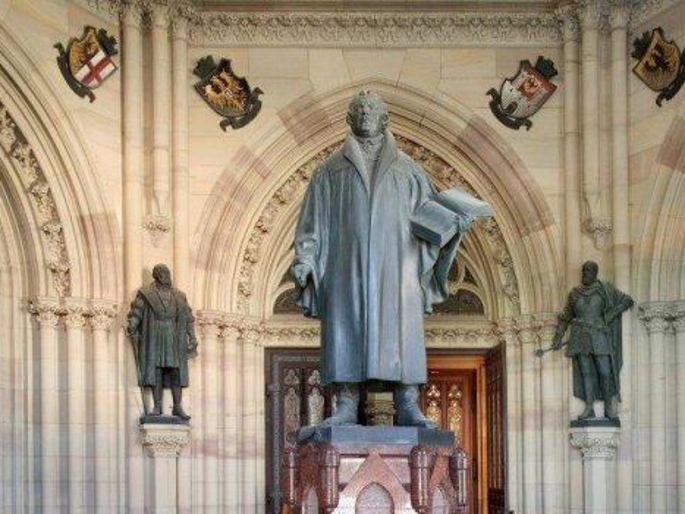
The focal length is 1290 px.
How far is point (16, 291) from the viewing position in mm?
11493

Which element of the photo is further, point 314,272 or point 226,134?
point 226,134

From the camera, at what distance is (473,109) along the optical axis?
1247 cm

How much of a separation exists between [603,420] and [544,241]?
1813mm

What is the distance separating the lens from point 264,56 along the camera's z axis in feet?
41.1

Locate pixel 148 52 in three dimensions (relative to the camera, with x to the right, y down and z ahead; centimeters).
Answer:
(-181, -191, 1213)

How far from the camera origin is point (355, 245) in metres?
5.72

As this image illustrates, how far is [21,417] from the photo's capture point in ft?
37.1

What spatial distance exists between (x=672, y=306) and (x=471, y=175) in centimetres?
244

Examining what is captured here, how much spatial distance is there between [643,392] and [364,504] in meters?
6.69

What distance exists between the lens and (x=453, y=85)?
12532 millimetres

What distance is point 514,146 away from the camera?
12.3 meters

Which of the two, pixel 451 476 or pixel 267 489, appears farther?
pixel 267 489

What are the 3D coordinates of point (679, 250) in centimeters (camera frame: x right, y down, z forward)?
(301, -6, 1143)

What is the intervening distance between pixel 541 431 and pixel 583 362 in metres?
0.98

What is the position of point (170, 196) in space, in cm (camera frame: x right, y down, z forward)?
(-159, -56, 1203)

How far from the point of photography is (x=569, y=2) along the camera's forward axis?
39.9 feet

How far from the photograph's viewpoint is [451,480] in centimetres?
552

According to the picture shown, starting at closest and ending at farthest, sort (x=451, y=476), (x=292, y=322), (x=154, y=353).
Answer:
(x=451, y=476), (x=154, y=353), (x=292, y=322)

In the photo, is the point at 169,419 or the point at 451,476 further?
the point at 169,419

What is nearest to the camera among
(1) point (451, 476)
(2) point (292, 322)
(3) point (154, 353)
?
(1) point (451, 476)

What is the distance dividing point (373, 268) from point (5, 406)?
6.49 m

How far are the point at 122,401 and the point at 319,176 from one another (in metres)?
6.08
